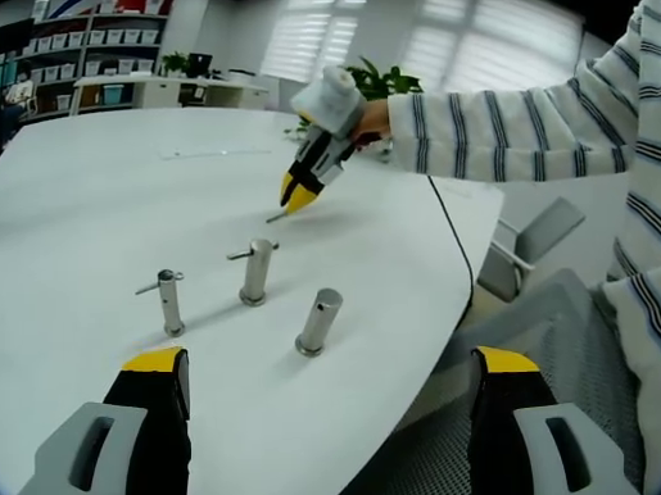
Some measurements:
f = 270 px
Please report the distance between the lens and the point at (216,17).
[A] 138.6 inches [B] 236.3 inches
[A]
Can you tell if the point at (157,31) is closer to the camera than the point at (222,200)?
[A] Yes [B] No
[B]
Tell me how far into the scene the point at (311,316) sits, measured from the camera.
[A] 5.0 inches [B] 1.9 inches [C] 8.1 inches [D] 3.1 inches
[C]
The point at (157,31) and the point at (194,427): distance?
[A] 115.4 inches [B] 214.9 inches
[B]
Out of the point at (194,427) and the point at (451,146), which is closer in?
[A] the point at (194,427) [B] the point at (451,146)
[A]
